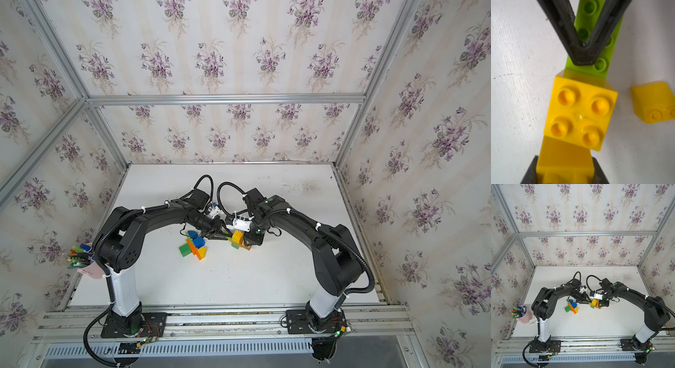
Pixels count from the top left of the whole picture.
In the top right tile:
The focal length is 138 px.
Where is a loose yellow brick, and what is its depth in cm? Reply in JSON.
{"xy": [655, 105], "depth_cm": 13.4}
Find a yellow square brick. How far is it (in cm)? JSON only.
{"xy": [580, 113], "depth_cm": 7.3}
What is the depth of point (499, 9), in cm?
16.6
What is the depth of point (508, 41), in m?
0.17
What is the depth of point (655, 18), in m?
0.15
